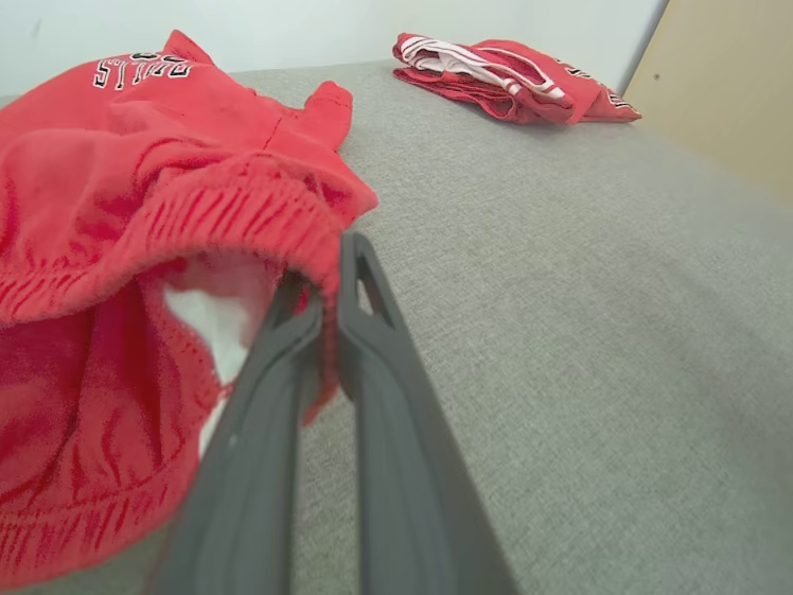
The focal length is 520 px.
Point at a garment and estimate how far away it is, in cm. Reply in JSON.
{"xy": [494, 73], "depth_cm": 42.5}
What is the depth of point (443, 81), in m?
0.45
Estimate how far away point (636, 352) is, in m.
0.24
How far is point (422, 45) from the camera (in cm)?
46.3
